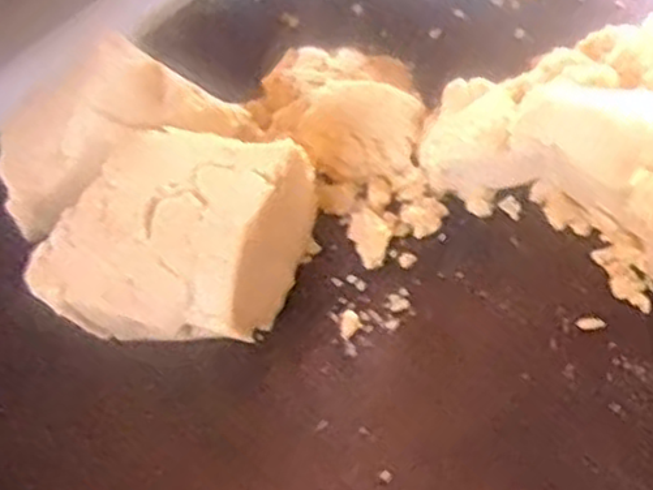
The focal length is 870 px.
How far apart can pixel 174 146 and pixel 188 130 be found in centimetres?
2.9

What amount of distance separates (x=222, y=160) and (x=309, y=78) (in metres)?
0.165

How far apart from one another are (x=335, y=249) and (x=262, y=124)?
19.2 cm

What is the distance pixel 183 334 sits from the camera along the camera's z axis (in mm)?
810

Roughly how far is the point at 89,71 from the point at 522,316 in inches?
18.35

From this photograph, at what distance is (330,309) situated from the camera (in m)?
0.844

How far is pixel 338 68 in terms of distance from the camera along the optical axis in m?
0.959

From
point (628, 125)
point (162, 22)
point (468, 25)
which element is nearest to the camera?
point (628, 125)

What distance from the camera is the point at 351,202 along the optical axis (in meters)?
0.908

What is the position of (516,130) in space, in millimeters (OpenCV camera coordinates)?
(184, -110, 831)

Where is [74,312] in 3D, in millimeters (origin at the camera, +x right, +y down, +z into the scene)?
(-216, 62, 816)

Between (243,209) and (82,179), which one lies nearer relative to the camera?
(243,209)

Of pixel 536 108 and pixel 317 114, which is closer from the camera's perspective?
pixel 536 108

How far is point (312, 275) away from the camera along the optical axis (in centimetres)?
87.5

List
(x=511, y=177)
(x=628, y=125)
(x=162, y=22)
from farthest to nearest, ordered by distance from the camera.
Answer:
(x=162, y=22) > (x=511, y=177) > (x=628, y=125)

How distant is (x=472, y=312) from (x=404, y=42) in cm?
40.6

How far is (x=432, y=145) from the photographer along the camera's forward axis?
0.873 meters

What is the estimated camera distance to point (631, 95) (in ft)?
2.545

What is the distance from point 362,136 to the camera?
2.988 feet

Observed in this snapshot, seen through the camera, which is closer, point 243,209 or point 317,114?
point 243,209

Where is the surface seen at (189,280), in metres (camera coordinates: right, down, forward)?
(-0.111, 0.032, 0.764)

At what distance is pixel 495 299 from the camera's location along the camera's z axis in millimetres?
812

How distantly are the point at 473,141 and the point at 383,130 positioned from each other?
102 mm
